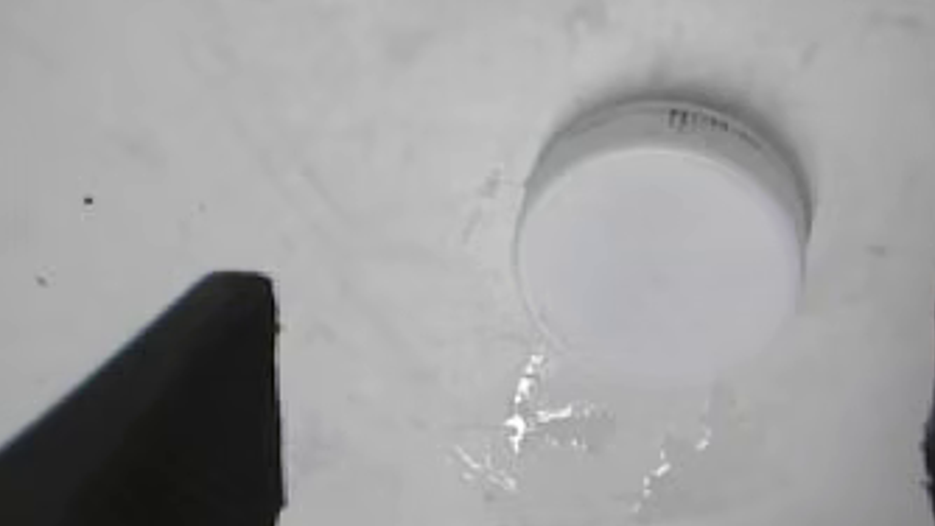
Tell the distance of the fingers tips to the cap. In cm, please. Number only. 6.1
